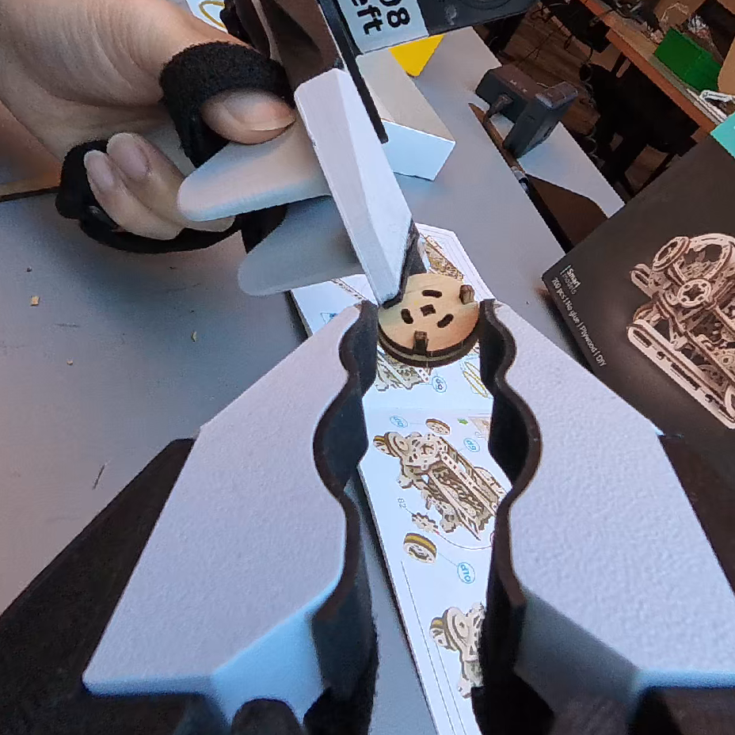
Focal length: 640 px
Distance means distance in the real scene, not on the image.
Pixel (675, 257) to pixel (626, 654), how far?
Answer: 13.2in.
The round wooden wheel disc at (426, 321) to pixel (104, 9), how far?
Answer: 5.9in.
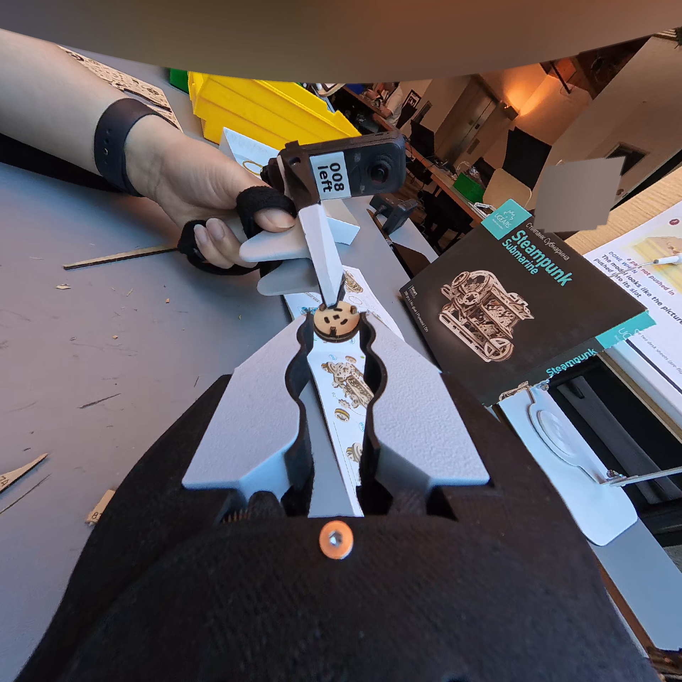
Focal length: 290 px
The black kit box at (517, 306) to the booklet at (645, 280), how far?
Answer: 4.7in.
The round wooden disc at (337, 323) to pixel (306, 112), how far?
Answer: 18.2in.
